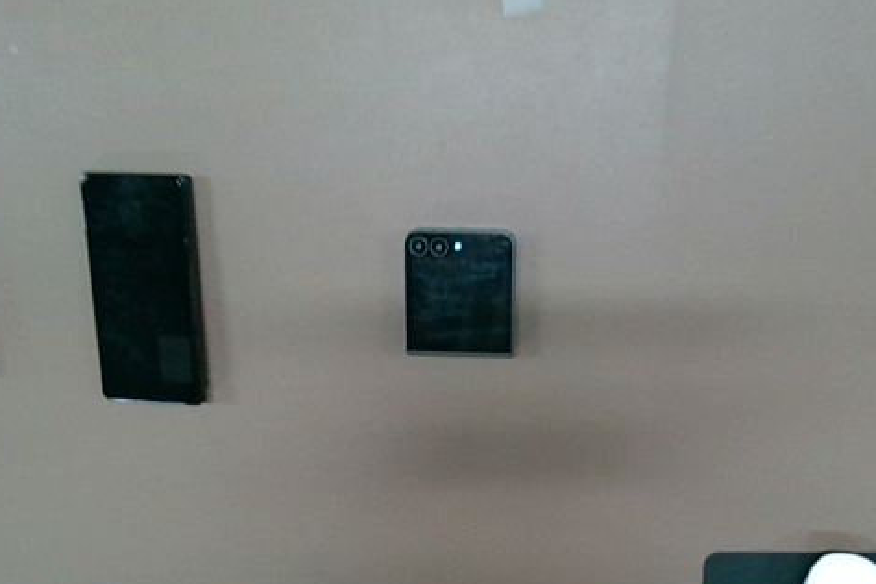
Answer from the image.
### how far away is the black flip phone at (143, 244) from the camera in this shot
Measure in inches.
~18.7 in

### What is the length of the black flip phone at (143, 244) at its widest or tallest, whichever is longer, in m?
~0.154 m

